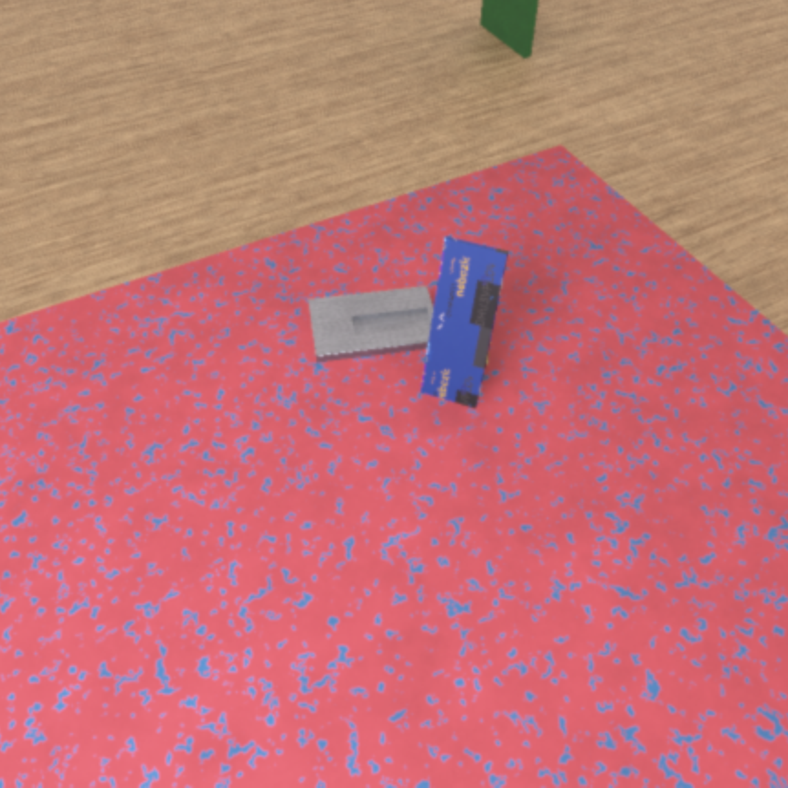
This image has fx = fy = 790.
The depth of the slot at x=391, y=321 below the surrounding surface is 0.008 metres.
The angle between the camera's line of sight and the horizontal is 51°.
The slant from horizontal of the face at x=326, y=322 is 0°.
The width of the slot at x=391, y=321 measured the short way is 0.035 metres.
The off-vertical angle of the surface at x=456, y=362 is 19°.
